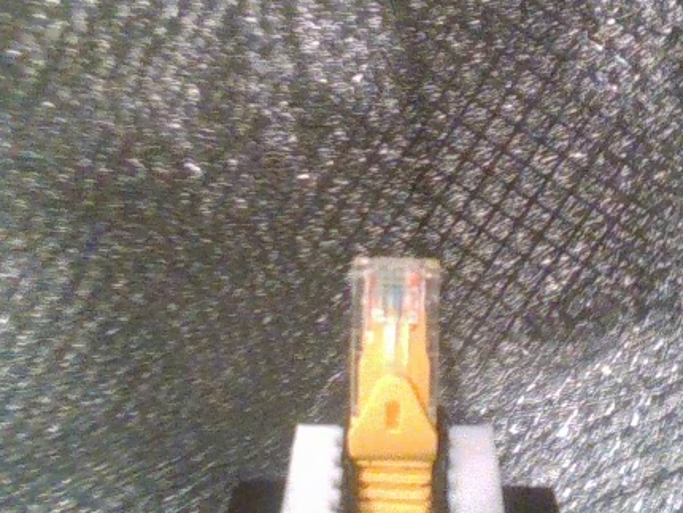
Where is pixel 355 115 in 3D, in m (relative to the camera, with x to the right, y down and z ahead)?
(0.005, -0.048, 0.331)

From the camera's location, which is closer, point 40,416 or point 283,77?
point 283,77

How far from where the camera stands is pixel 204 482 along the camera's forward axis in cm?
36.2

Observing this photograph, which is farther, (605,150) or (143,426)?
(143,426)

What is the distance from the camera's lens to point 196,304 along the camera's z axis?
0.35m

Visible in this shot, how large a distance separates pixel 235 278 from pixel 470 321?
85mm

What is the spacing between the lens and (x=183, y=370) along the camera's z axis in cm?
35.8

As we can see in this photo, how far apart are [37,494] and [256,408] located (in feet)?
0.30

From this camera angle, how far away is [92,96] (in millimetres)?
345

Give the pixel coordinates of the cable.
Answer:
[394, 412]

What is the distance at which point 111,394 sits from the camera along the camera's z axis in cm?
36.4

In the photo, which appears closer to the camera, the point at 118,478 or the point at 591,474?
the point at 591,474

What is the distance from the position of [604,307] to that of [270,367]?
12.0 cm

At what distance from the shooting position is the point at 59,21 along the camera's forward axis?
34.2 centimetres

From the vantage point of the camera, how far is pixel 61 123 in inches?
13.75

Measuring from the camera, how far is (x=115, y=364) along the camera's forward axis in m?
0.36

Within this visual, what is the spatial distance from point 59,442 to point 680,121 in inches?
9.86

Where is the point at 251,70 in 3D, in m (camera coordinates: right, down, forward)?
(-0.031, -0.064, 0.334)
